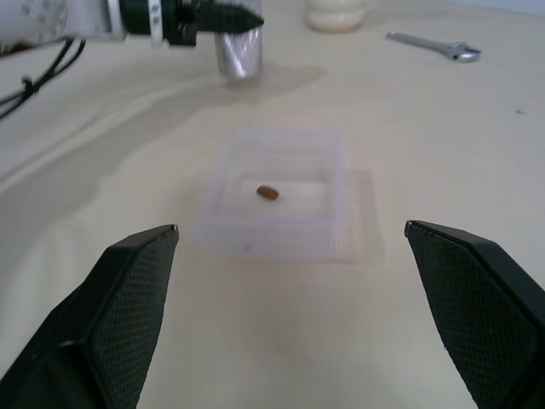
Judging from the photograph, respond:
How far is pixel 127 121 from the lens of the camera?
37.0cm

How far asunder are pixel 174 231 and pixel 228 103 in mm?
308

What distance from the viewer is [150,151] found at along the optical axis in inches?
12.79

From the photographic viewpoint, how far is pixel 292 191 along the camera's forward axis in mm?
266

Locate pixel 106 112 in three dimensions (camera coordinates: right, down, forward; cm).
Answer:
(-18.5, -10.6, 39.0)

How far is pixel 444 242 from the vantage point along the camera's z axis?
0.082m

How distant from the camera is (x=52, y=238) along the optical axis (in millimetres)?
252

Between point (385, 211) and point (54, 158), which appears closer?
point (385, 211)

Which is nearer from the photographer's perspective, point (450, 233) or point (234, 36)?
point (450, 233)

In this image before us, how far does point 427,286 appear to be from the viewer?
92 mm

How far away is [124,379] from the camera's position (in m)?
0.065

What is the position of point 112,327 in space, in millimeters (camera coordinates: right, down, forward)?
(-28, 23, 61)

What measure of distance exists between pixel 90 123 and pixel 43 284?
212 mm

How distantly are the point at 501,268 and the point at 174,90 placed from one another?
41.2 centimetres

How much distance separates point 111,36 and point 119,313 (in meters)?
0.312

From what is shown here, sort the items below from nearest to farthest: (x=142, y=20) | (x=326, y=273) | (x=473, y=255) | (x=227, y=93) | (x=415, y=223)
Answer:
(x=473, y=255)
(x=415, y=223)
(x=326, y=273)
(x=142, y=20)
(x=227, y=93)

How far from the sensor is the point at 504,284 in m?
0.063
